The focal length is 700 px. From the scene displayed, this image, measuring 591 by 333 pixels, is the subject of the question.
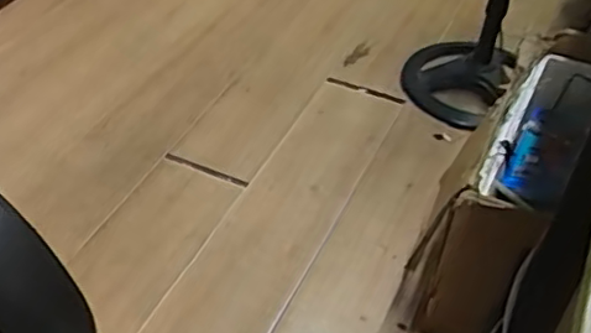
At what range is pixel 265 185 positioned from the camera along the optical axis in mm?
1318

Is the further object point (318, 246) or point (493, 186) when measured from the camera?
point (318, 246)

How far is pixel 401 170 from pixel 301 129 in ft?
0.76

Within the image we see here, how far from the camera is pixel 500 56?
158.6 cm

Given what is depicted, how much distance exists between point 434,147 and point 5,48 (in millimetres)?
1121

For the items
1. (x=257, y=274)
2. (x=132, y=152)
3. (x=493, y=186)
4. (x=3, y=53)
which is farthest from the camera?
(x=3, y=53)

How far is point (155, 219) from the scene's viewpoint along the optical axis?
4.086 ft

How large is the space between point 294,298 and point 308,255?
75 mm

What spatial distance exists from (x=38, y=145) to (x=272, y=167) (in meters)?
0.49

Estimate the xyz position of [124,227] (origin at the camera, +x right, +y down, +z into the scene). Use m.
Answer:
(-0.302, 0.107, 1.223)

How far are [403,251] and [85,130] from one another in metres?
0.69

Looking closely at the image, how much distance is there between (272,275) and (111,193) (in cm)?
36.6

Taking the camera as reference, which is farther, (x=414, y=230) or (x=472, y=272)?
(x=414, y=230)

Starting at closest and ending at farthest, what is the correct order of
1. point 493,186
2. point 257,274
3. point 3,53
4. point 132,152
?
point 493,186
point 257,274
point 132,152
point 3,53

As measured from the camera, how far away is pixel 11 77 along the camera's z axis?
157.8 centimetres

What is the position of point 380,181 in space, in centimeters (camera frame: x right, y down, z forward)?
(15.8, 2.8, 132.4)

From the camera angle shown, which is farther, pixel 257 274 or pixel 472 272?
pixel 257 274

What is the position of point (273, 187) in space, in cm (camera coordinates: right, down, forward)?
(-4.1, 3.9, 131.2)

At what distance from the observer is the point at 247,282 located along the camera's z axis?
1142mm

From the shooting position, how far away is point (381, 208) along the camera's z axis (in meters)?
1.28

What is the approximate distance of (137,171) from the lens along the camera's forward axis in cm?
133.7

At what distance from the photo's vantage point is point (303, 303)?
3.791 feet

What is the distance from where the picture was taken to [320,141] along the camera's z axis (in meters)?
1.43
